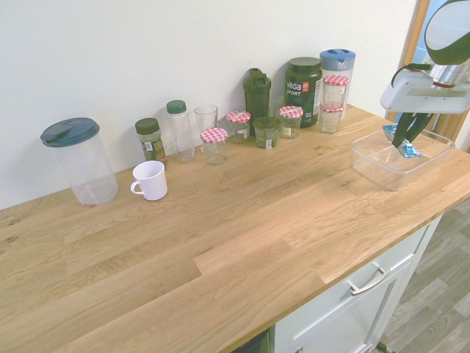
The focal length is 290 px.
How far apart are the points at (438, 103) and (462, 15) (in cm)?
23.8
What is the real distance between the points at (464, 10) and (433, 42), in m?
0.052
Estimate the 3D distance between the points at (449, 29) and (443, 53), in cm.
3.3
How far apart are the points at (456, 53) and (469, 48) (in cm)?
1.5
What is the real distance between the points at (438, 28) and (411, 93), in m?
0.165
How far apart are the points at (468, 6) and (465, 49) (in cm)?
5.6
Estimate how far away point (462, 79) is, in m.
0.549
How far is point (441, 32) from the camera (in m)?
0.435
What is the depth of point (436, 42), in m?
0.446
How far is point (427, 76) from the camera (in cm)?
57.2
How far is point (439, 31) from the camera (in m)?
0.438
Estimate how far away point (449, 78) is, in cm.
54.9
